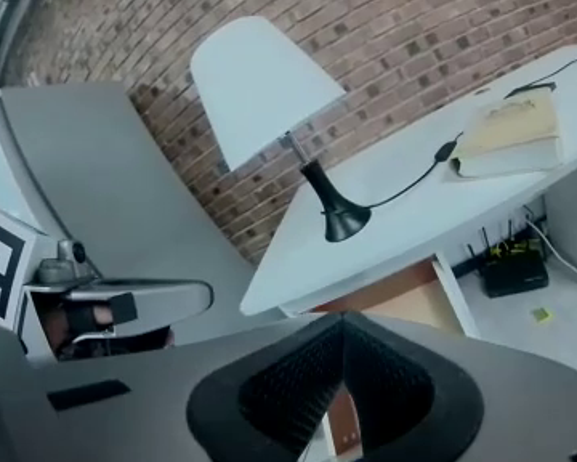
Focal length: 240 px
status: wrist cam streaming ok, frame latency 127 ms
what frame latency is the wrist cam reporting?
The wrist cam is reporting a frame latency of 127 ms.
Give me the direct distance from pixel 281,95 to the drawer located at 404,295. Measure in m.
around 0.465 m
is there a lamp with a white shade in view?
Yes, there's a white-shaded lamp with a black base.
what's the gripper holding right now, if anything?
nothing visible
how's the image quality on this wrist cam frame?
It's a bit soft and slightly hazy, but the main objects are easy to make out.
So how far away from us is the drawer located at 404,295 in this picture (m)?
around 0.491 m
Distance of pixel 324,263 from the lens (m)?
around 0.394 m
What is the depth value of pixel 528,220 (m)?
around 0.664 m
